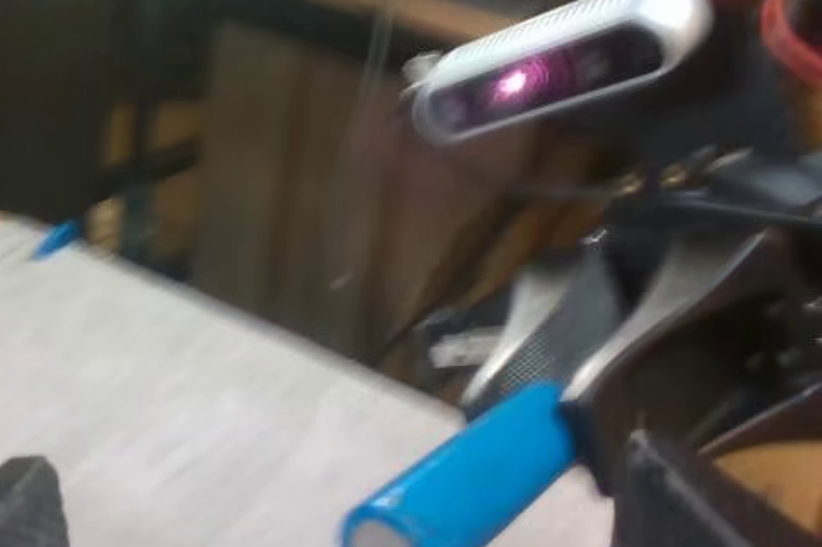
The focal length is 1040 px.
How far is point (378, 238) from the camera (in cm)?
155.3
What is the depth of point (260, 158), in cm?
164.2
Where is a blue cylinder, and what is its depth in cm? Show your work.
Pixel: (414, 534)
Edge pixels: (433, 452), (494, 536)
Apparent size = √((494 - 433)² + (536 - 452)²) = 104 px
Physical size ≈ 1.8 cm
Depth = focal length · physical size / apparent size = 1040 · 1.8 / 104 = 18.0 cm
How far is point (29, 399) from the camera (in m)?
0.690
